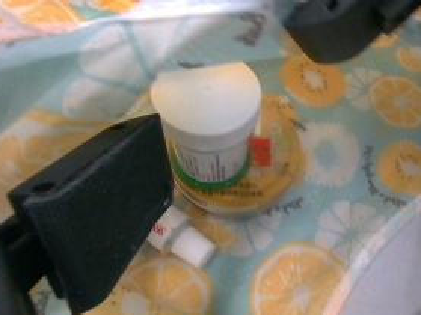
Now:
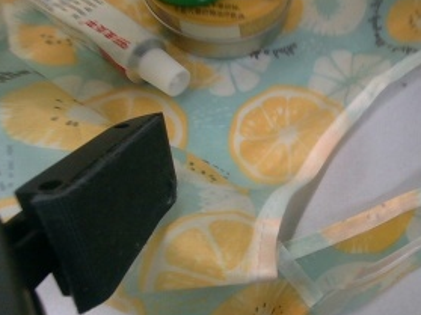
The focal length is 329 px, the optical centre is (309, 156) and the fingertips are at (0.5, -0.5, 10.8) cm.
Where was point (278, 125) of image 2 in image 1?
[292, 283]
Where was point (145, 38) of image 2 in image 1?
[178, 222]
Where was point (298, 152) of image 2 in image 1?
[311, 314]
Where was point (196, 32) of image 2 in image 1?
[221, 210]
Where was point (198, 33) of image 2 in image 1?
[222, 210]
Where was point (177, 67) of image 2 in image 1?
[205, 243]
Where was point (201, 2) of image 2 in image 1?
[226, 185]
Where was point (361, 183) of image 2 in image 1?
out of view
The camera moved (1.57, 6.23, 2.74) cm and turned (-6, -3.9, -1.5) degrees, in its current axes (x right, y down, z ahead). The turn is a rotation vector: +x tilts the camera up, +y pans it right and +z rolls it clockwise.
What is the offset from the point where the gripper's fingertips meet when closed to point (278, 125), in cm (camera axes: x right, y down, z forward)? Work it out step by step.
Match in image 1: (292, 283)
Lens distortion: small
With the camera's turn undone = (292, 283) rotated by (6, 3.9, 1.5) degrees = (312, 244)
Shift in y = 244 - 125 = 119 px
Pixels from centre = 244 - 156 = 88 px
Depth = (focal length * move down - pixels from centre * move ahead) / shift = (329 * 6.23 - 88 * 2.74) / 119 = (2049.67 - 241.12) / 119 = 1808.55 / 119 = 15.2 cm
Right of the camera = (x - centre x) * depth / focal length = (278 - 309) * 15.2 / 329 = -1.4 cm
Down from the camera = (y - centre y) * depth / focal length = (125 - 156) * 15.2 / 329 = -1.4 cm
From the fingertips = (right, down, depth) - fingertips = (-1.4, -1.4, 15.2) - (0.5, -0.5, 10.8) = (-1.9, -0.9, 4.4) cm
Is that point where the fingertips would close? no
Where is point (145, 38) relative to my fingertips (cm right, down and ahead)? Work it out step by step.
Match in image 1: (178, 222)
Lens distortion: small
With the camera's turn undone = (178, 222) rotated by (6, 3.9, 1.5) degrees = (204, 183)
Shift in y = 183 - 38 = 145 px
Pixels from centre = 183 - 156 = 27 px
Depth = (focal length * move down - pixels from centre * move ahead) / shift = (329 * 6.23 - 27 * 2.74) / 145 = (2049.67 - 73.98) / 145 = 1975.69 / 145 = 13.6 cm
Right of the camera = (x - centre x) * depth / focal length = (145 - 309) * 13.6 / 329 = -6.8 cm
Down from the camera = (y - centre y) * depth / focal length = (38 - 156) * 13.6 / 329 = -4.9 cm
From the fingertips = (right, down, depth) - fingertips = (-6.8, -4.9, 13.6) - (0.5, -0.5, 10.8) = (-7.3, -4.4, 2.8) cm
Is that point where the fingertips would close? no
